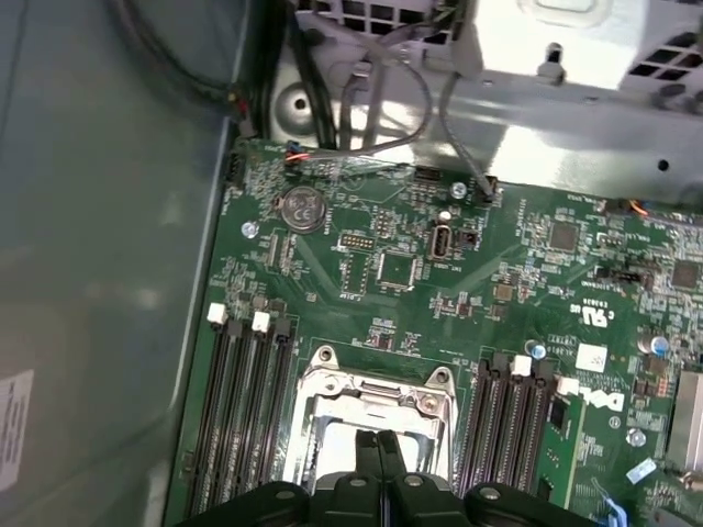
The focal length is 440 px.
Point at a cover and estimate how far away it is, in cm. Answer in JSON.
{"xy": [375, 392], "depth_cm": 20.0}
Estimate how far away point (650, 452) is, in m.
0.199
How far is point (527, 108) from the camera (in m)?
0.218
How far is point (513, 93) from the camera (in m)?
0.218
